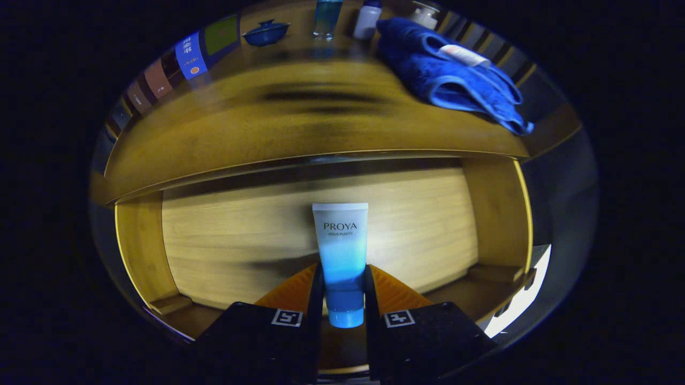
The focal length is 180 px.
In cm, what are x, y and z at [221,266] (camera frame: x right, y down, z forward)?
(-15.1, 9.3, 15.5)

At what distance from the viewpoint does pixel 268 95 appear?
0.303 ft

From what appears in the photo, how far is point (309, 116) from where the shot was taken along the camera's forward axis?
9.0cm

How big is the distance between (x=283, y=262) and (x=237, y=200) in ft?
0.319

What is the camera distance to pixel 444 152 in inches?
3.91

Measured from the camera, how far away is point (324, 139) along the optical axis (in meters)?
0.087

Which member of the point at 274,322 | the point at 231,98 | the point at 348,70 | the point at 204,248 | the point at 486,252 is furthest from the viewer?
the point at 486,252

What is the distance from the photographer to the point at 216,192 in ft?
0.569

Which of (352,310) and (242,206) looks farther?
(242,206)

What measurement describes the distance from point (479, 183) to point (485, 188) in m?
0.014

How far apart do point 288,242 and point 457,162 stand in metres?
0.270

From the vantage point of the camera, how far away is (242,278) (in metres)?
0.156

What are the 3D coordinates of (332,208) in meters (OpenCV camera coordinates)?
(-0.009, 0.007, 0.111)

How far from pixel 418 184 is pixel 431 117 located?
0.123 metres

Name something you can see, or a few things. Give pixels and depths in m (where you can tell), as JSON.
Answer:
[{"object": "wooden counter", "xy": [225, 128], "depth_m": 0.081}, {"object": "blue towel", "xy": [449, 80]}, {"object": "open drawer", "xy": [241, 241], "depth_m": 0.166}, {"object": "blue lidded bowl", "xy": [265, 32]}, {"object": "blue-and-white tube", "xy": [341, 251], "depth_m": 0.118}]

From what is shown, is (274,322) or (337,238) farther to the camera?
(337,238)

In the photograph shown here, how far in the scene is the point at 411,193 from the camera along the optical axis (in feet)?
0.684

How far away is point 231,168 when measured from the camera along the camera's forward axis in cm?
7.7
